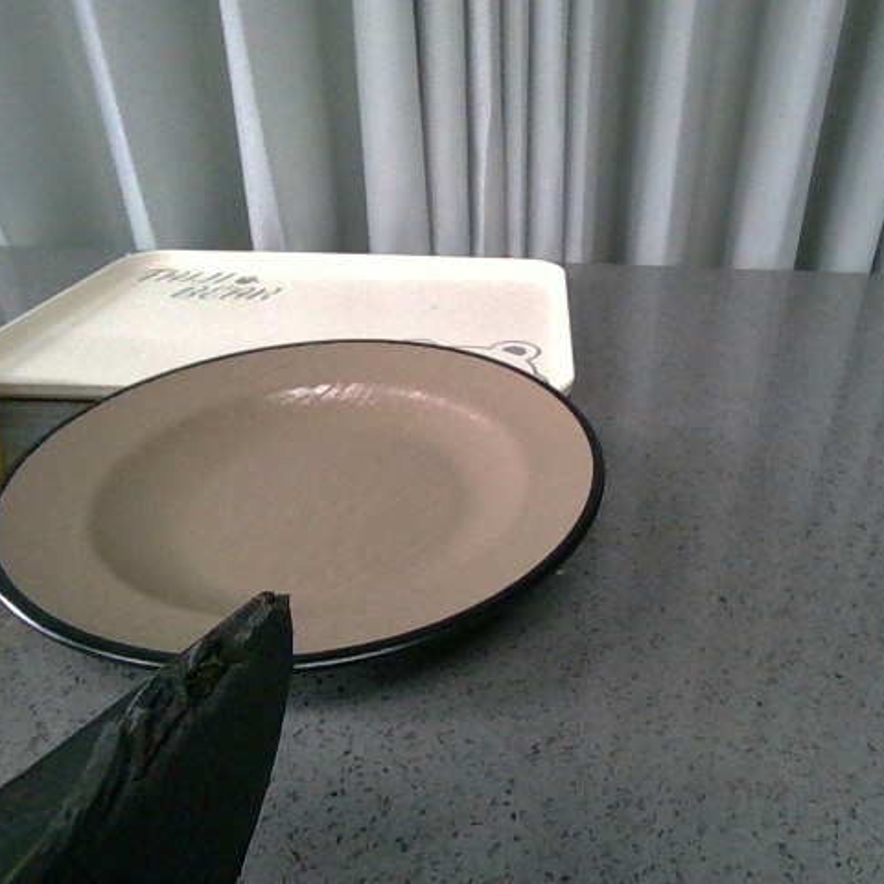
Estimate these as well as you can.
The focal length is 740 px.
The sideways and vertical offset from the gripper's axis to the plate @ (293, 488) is 10.6 centimeters to the left and 10.7 centimeters down.
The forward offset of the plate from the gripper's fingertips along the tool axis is 19.6 centimeters.
